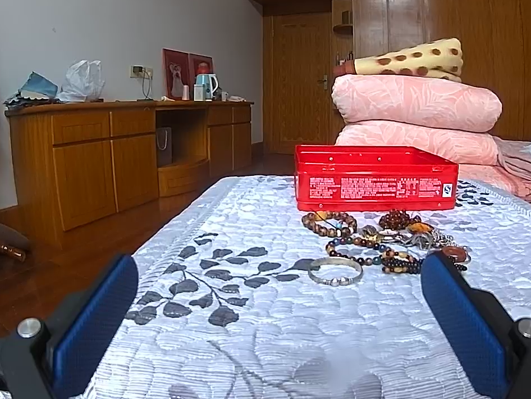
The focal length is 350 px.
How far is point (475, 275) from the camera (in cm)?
27.1
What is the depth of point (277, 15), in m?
4.409
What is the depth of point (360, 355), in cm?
18.2
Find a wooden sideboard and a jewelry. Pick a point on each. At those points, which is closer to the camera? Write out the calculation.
Wooden sideboard: pixel (83, 159), depth ~ 150.8 cm
Jewelry: pixel (311, 220), depth ~ 43.5 cm
Compare the depths: 43.5 < 150.8
Closer: jewelry
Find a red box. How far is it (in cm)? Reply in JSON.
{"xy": [333, 177], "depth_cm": 47.3}
